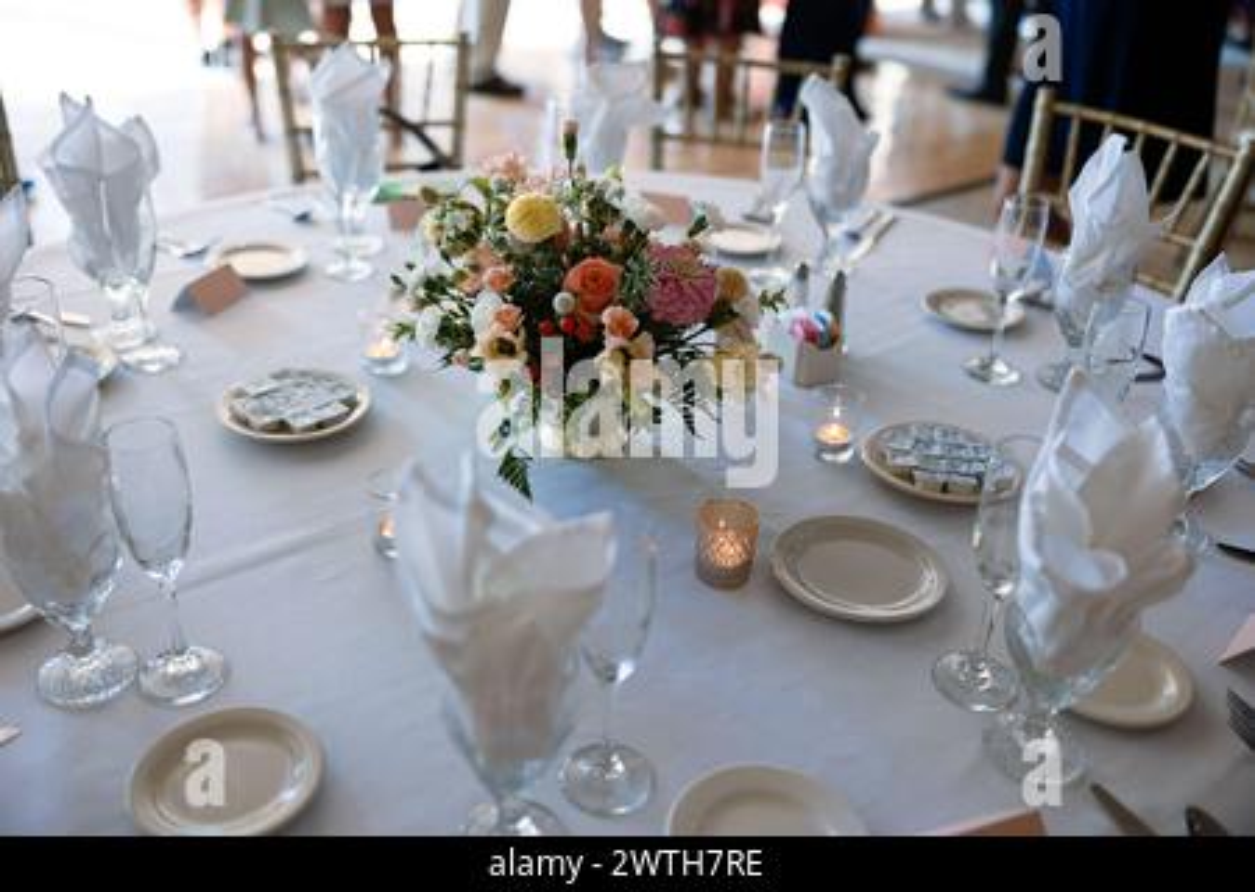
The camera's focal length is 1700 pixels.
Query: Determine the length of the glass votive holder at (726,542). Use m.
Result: around 0.07m
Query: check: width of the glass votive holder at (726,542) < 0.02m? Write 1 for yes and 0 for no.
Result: 0
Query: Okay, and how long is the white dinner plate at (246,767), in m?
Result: around 0.14m
